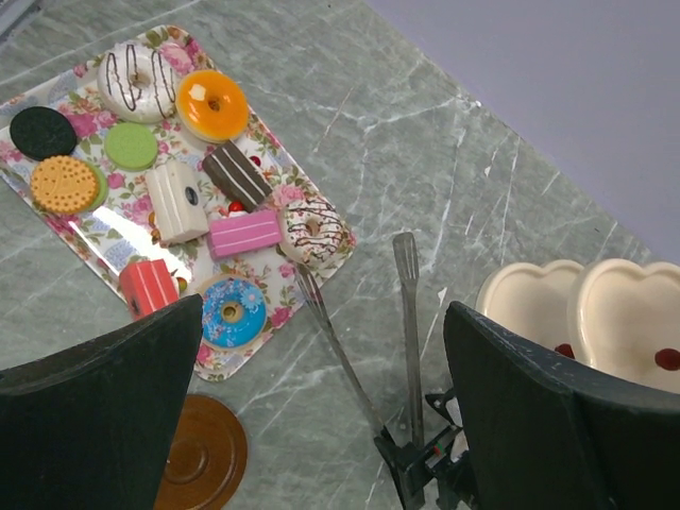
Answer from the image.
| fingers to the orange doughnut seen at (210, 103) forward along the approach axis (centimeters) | 29 |
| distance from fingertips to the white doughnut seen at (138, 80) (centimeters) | 33 |
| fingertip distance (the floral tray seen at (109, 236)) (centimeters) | 29 |
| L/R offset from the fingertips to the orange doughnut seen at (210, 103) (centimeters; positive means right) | -12 |
